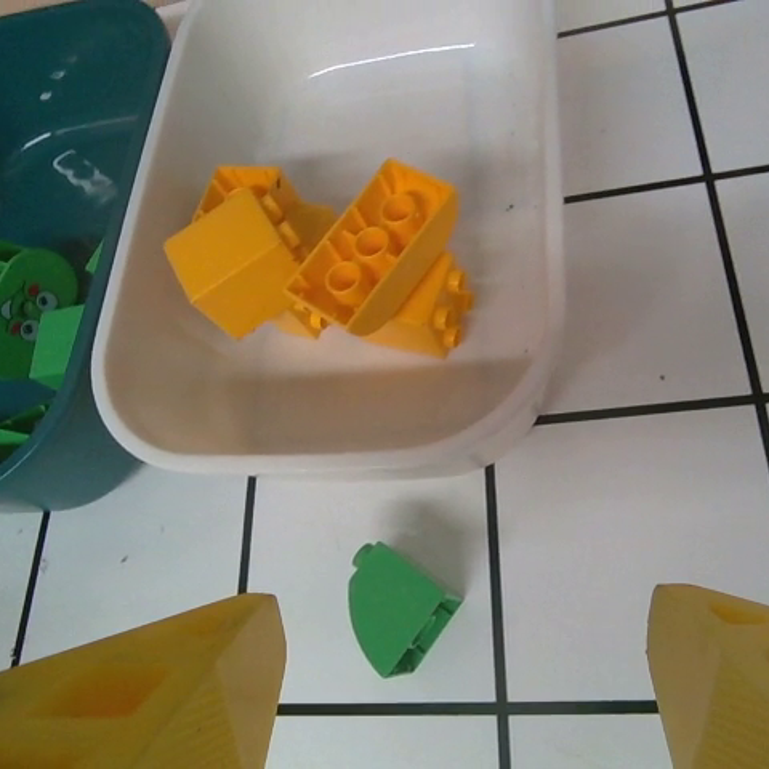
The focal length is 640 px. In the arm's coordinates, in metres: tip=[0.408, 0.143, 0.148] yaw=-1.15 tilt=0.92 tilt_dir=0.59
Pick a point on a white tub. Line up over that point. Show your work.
White tub: at (322, 88)
Where the gripper would land: (549, 656)
Gap right in the image ≈ -0.093 m
Gap up in the image ≈ 0.273 m
Image right, in the arm's axes = (cos(yaw), sin(yaw)) = (cos(-1.15), sin(-1.15)) = (0.408, -0.913)
Image up, in the arm's axes = (-sin(yaw), cos(yaw)) = (0.913, 0.408)
Move = gap right × image right + gap up × image up = -0.093 × (0.408, -0.913) + 0.273 × (0.913, 0.408) = (0.211, 0.196) m
Target = tip + move = (0.408, 0.143) + (0.211, 0.196) = (0.619, 0.339) m
Distance to move = √(0.211² + 0.196²) = 0.288 m
Lined up to begin with (within 0.02 m)? 0.288 ≥ 0.02, so no
